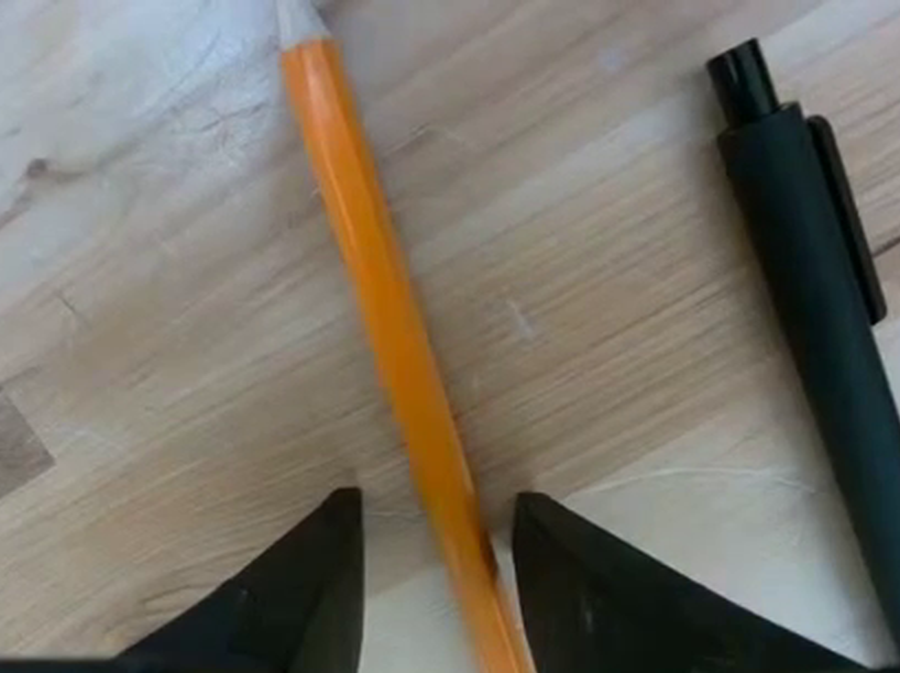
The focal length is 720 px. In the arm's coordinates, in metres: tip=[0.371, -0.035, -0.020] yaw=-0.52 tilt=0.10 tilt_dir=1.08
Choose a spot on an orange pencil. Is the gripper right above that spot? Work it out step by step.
Orange pencil: at (408, 396)
Where the gripper would land: (444, 527)
Error right in the picture ≈ -0.006 m
Error up in the picture ≈ 0.024 m
Picture right, in the arm's axes = (cos(yaw), sin(yaw)) = (cos(-0.52), sin(-0.52)) = (0.868, -0.497)
Picture up, in the arm's axes = (-sin(yaw), cos(yaw)) = (0.497, 0.868)
Move = error right · picture right + error up · picture up = -0.006 · (0.868, -0.497) + 0.024 · (0.497, 0.868) = (0.007, 0.024) m
Target = tip + move = (0.371, -0.035) + (0.007, 0.024) = (0.378, -0.011) m
Length of the move = √(0.007² + 0.024²) = 0.025 m
Lined up (within 0.02 m)? 0.025 ≥ 0.02, so no
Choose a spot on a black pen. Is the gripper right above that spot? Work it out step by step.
Black pen: at (835, 377)
Where the gripper would land: (444, 527)
Error right in the picture ≈ 0.045 m
Error up in the picture ≈ 0.027 m
Picture right, in the arm's axes = (cos(yaw), sin(yaw)) = (cos(-0.52), sin(-0.52)) = (0.868, -0.497)
Picture up, in the arm's axes = (-sin(yaw), cos(yaw)) = (0.497, 0.868)
Move = error right · picture right + error up · picture up = 0.045 · (0.868, -0.497) + 0.027 · (0.497, 0.868) = (0.052, 0.001) m
Target = tip + move = (0.371, -0.035) + (0.052, 0.001) = (0.423, -0.034) m
Length of the move = √(0.052² + 0.001²) = 0.052 m
Lined up (within 0.02 m)? 0.052 ≥ 0.02, so no
